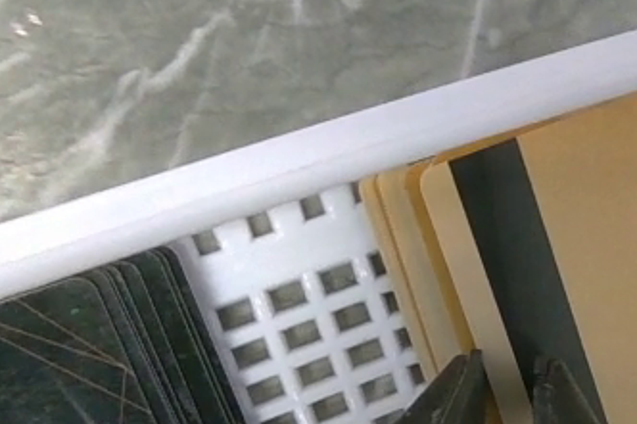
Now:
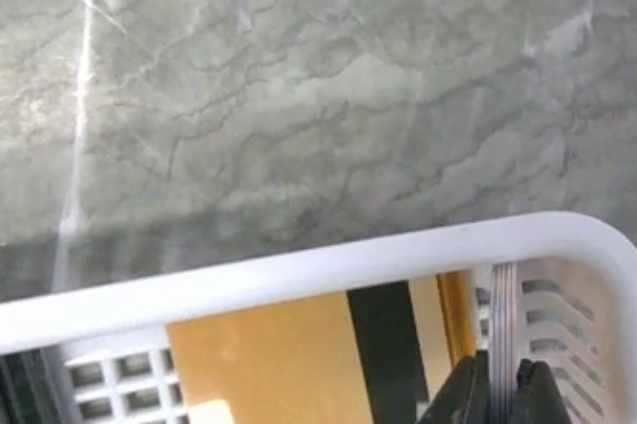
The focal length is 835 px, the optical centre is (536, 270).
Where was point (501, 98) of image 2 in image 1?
out of view
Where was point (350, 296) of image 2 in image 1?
out of view
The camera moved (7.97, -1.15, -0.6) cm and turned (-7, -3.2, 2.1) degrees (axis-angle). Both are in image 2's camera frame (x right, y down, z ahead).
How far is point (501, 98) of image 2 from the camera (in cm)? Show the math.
Match in image 1: out of view, so can't triangulate
Depth ≈ 18.2 cm
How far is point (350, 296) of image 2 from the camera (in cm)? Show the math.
Match in image 1: out of view, so can't triangulate
Depth ≈ 17.3 cm
